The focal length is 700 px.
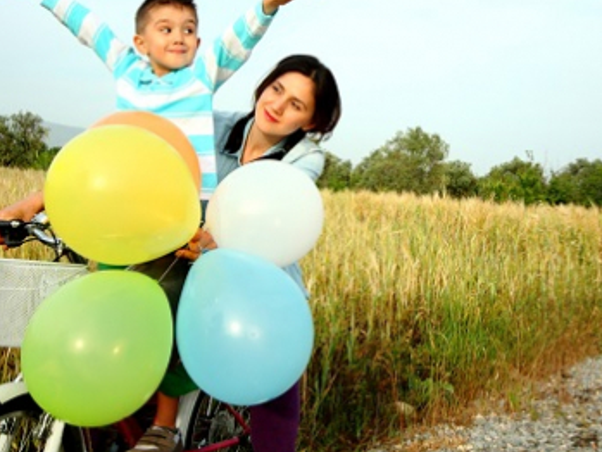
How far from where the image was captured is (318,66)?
2.29 m

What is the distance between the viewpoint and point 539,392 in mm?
4383

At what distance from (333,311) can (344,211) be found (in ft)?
16.2

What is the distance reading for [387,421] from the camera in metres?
3.61

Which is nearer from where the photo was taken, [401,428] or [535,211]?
[401,428]

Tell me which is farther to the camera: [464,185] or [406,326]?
[464,185]

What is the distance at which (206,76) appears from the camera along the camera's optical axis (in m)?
2.30

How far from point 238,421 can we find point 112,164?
4.30 feet

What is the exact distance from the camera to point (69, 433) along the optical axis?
1.89 m

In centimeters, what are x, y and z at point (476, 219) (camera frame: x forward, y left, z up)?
(801, -203, 7)

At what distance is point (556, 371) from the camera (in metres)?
4.87

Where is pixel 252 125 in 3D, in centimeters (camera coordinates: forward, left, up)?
(238, 16, 34)

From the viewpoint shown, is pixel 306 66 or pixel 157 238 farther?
pixel 306 66

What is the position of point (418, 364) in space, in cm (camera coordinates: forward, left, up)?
(414, -70, -82)

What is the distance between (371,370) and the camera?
12.2 ft

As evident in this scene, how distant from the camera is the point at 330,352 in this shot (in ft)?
11.2

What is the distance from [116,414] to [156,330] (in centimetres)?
20

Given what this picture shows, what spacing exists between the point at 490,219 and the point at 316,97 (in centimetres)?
620

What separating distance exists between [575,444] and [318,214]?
244cm

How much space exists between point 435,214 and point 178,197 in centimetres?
706

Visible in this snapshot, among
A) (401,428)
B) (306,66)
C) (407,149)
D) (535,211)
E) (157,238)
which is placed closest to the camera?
(157,238)

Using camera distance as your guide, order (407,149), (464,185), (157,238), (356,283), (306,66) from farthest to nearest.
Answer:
(407,149) > (464,185) > (356,283) > (306,66) > (157,238)

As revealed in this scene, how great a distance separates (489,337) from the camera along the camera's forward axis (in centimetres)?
440
